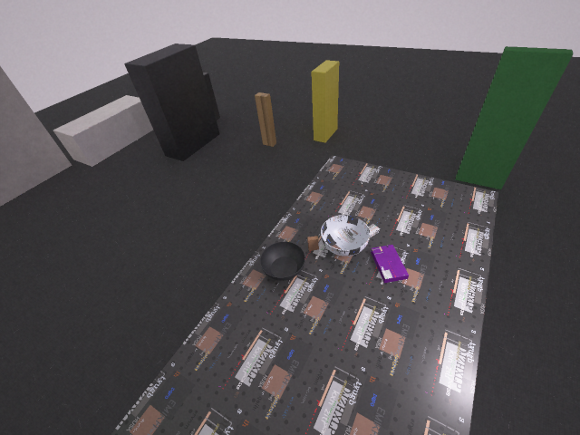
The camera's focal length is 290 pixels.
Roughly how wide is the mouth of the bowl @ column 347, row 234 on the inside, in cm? 15.1 cm
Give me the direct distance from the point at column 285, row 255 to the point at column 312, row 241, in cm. 9.9 cm
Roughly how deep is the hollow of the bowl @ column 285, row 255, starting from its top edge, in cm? 4.6 cm
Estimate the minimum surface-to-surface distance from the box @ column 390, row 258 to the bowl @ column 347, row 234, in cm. 2.2 cm
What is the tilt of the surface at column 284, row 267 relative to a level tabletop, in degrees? 0°
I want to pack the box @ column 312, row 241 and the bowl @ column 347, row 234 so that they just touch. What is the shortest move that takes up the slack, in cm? 1.0 cm
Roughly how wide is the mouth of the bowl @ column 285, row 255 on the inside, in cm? 13.8 cm
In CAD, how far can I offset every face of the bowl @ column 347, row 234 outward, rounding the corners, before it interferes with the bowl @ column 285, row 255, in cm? 7.0 cm
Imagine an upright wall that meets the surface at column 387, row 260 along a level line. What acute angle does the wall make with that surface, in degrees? 90°
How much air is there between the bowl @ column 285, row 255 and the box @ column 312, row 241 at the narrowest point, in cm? 3.4 cm
